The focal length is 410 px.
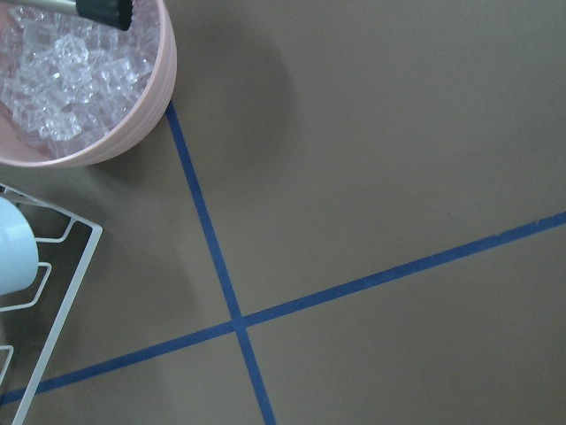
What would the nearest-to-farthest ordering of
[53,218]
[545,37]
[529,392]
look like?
1. [529,392]
2. [545,37]
3. [53,218]

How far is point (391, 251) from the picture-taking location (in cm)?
35.5

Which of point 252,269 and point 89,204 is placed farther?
point 89,204

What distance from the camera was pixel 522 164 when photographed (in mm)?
347

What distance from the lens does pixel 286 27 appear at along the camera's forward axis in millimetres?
388

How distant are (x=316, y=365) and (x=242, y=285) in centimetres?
9.4

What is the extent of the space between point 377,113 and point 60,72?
0.917 ft

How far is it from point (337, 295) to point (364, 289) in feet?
0.079

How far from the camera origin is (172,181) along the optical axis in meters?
0.388

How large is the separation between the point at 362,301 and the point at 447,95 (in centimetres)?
19.5

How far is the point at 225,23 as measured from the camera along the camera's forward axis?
39.7 cm

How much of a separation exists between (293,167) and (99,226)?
19.1 centimetres

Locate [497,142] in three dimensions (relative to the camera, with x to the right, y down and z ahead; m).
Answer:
(0.183, -0.062, 0.352)

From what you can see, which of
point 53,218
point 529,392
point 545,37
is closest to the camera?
point 529,392

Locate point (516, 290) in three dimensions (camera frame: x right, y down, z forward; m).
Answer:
(0.192, 0.062, 0.338)

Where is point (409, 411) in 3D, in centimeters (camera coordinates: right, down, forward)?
(10.4, 16.3, 34.1)

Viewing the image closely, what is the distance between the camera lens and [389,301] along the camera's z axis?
13.82 inches

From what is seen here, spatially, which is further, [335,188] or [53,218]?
[53,218]

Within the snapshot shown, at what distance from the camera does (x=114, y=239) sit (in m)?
0.390

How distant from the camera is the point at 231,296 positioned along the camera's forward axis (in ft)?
1.214

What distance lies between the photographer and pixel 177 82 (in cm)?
39.8

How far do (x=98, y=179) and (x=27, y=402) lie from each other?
218 millimetres

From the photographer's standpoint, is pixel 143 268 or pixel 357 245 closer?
pixel 357 245
